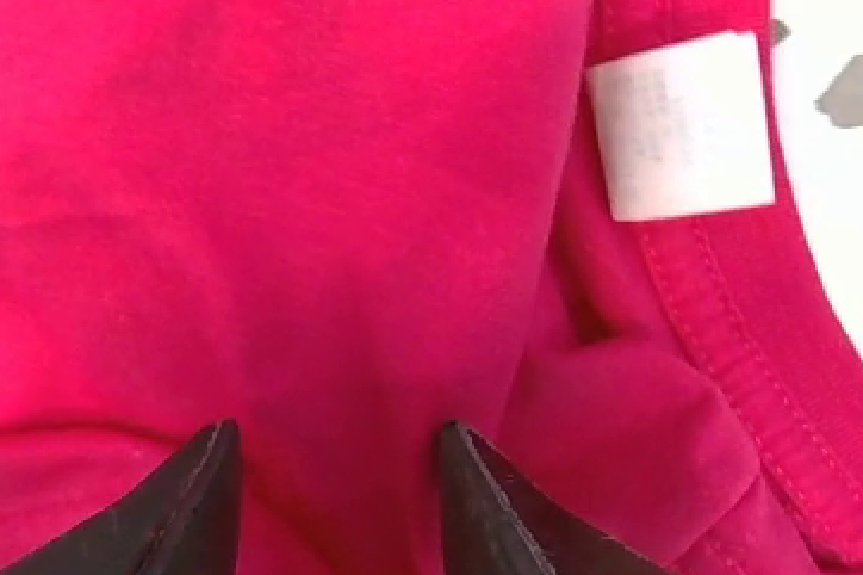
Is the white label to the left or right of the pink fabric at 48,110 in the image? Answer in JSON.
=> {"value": "right"}
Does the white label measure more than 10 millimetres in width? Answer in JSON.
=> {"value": true}
